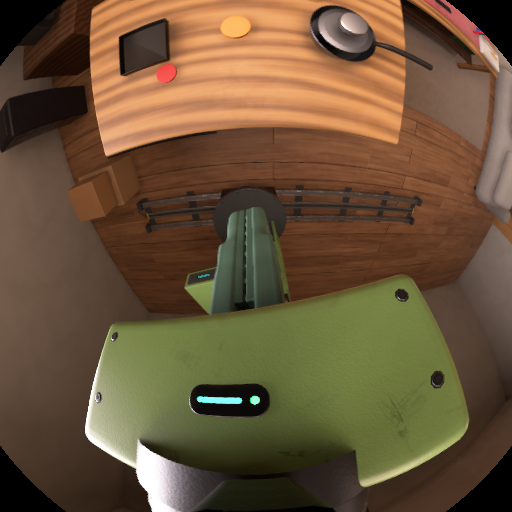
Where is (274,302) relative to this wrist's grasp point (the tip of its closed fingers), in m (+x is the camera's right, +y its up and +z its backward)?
(0.011, -0.051, 0.077)

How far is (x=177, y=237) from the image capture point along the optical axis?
5.349 ft

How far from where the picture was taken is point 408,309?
0.120ft

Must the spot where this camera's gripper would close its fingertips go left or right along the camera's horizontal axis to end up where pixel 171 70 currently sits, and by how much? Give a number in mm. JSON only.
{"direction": "left", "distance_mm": 207}

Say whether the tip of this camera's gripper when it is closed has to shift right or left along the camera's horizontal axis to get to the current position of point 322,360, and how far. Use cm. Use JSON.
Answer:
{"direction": "right", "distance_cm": 1.9}

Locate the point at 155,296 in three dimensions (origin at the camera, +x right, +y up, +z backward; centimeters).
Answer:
(-131.3, -52.9, -223.8)

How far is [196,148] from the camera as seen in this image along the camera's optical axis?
1.13 m

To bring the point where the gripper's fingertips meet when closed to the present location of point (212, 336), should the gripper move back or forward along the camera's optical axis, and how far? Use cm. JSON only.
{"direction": "back", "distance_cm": 9.5}

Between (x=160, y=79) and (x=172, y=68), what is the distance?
4.2cm

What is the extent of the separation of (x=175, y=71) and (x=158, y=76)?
48 millimetres

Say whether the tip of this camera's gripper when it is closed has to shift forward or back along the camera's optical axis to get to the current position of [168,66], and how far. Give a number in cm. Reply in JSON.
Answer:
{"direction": "forward", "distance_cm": 13.4}

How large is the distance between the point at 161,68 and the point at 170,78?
45 mm

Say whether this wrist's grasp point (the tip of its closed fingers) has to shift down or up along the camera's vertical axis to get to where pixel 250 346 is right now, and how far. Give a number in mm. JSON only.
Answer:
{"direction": "down", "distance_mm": 57}

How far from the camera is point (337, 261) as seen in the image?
1.91 meters

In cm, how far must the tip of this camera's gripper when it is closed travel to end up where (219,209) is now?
109.7

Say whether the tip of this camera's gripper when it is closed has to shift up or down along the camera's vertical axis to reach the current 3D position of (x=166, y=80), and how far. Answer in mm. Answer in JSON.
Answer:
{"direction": "up", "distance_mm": 410}

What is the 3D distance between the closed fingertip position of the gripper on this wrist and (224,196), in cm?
106.8

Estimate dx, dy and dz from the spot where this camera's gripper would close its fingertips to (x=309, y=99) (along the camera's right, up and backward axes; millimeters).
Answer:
(143, 370, -226)

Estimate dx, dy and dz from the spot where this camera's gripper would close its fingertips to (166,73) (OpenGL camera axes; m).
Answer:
(-0.221, 0.426, -0.147)

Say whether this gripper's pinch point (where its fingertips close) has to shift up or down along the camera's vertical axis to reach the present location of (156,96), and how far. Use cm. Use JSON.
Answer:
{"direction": "up", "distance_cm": 38.7}
